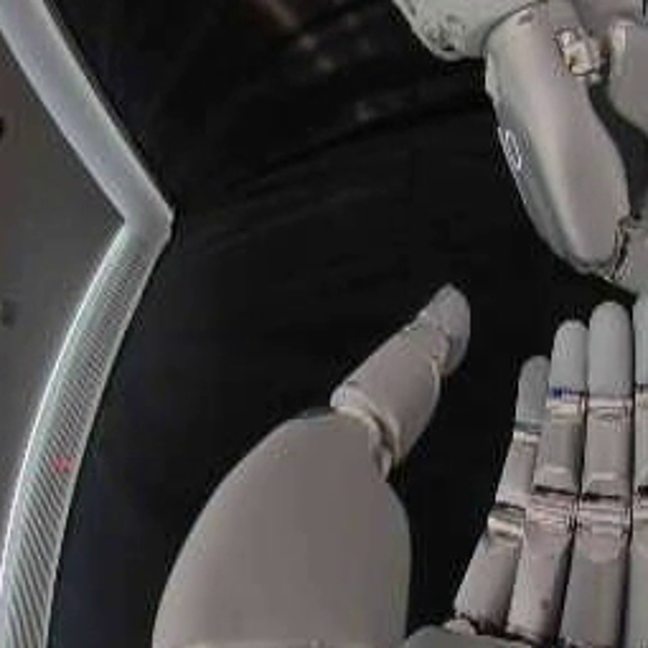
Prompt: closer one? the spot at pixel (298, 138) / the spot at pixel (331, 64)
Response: The spot at pixel (331, 64).

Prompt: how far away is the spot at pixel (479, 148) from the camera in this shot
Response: It's roughly 3.6 feet from the lens.

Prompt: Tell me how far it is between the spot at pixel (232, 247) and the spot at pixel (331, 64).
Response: Roughly 2.1 feet.

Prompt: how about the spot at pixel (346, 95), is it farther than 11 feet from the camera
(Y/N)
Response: N

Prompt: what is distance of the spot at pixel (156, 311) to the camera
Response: Approximately 4.6 feet.

